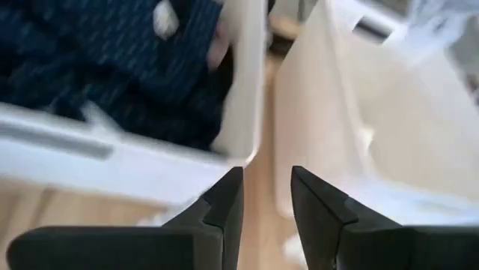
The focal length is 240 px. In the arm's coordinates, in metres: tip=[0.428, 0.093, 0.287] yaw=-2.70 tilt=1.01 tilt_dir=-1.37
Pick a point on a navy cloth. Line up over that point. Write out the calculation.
Navy cloth: at (84, 52)
Going straight down, the gripper lands at: (175, 261)
Offset right in the picture ≈ -0.132 m
Offset up in the picture ≈ 0.138 m
Picture right, in the arm's axes = (cos(yaw), sin(yaw)) = (cos(-2.70), sin(-2.70)) = (-0.904, -0.427)
Picture up, in the arm's axes = (-sin(yaw), cos(yaw)) = (0.427, -0.904)
Move = offset right · picture right + offset up · picture up = -0.132 · (-0.904, -0.427) + 0.138 · (0.427, -0.904) = (0.178, -0.068) m
Goal = tip + move = (0.428, 0.093) + (0.178, -0.068) = (0.606, 0.025) m
Distance to move = √(0.178² + (-0.068)²) = 0.191 m
Lined up to begin with (within 0.02 m)? 0.191 ≥ 0.02, so no
